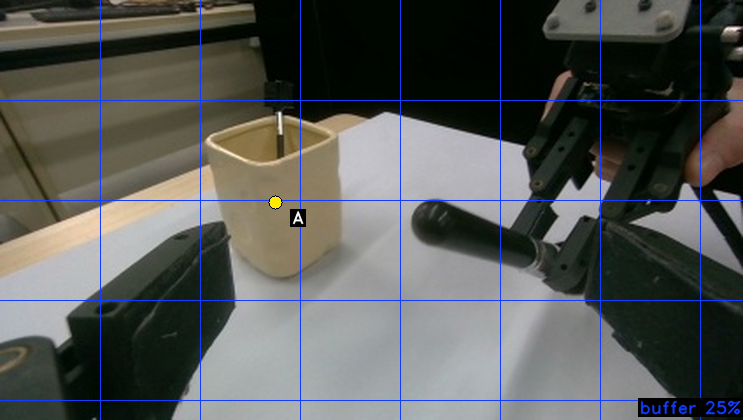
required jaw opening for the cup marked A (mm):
98
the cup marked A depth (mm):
269
